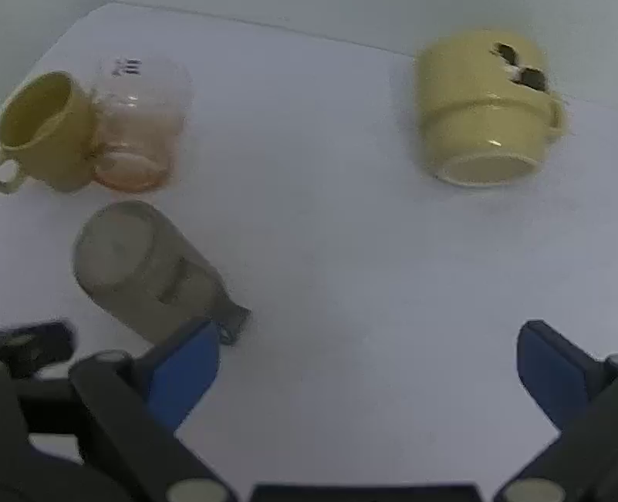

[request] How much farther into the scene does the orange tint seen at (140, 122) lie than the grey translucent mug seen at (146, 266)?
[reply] 0.108 meters
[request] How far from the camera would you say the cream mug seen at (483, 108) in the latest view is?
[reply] 0.332 meters
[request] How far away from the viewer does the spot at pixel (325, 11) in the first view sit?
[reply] 0.477 meters
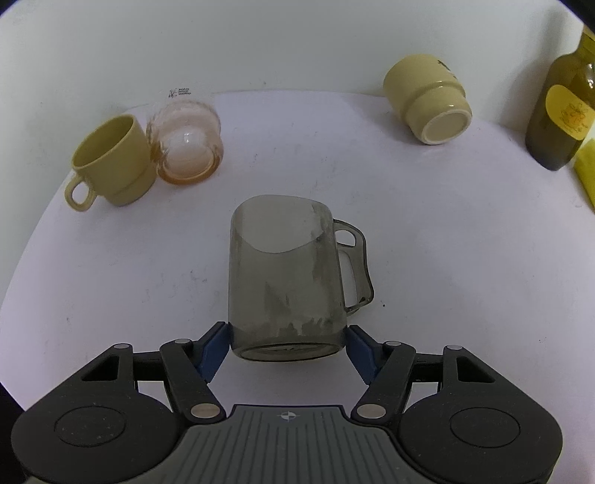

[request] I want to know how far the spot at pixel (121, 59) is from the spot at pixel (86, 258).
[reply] 0.350 meters
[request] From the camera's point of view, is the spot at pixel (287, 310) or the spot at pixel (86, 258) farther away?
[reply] The spot at pixel (86, 258)
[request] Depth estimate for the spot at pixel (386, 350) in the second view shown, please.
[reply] 0.098 meters
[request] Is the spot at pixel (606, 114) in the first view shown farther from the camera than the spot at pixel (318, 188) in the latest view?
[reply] Yep
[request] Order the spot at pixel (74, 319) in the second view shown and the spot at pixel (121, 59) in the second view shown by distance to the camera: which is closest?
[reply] The spot at pixel (74, 319) in the second view shown
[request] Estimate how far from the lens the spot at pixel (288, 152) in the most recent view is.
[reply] 0.287 meters
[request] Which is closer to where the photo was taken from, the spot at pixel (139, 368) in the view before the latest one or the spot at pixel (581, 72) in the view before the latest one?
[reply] The spot at pixel (139, 368) in the view before the latest one
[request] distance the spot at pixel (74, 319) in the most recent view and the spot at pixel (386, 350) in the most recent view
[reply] 0.312 meters
